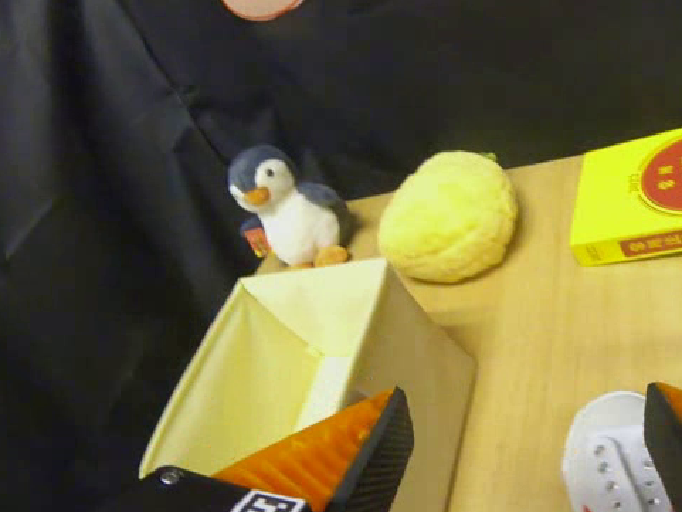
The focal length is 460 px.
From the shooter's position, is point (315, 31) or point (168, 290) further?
point (168, 290)

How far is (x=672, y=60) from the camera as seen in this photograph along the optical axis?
0.44 m

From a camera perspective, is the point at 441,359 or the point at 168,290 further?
the point at 168,290

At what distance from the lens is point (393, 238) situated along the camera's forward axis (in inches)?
20.16

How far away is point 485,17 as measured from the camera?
54.9cm

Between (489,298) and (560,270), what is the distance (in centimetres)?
8.5

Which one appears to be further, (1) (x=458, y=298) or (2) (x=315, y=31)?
(2) (x=315, y=31)

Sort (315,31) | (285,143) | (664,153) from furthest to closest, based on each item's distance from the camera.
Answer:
(285,143) > (315,31) > (664,153)

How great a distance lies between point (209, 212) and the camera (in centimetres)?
109.0

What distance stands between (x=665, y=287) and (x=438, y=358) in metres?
0.22

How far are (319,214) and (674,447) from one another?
0.62 metres

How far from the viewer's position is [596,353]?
0.35 m

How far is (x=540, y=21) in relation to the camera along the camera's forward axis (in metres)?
0.51

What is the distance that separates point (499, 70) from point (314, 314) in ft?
1.54

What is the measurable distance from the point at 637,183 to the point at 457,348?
0.27m

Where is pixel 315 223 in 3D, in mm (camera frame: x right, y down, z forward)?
(-39, -53, 685)

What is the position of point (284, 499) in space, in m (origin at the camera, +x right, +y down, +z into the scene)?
(-0.018, 0.060, 0.090)

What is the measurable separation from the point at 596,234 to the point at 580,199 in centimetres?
7.0

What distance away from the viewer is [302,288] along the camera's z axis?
1.458ft

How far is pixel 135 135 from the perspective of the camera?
989 mm

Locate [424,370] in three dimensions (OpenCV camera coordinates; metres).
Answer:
(0.060, 0.104, 0.356)

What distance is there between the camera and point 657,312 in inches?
13.28

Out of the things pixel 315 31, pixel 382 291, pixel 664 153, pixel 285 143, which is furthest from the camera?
pixel 285 143
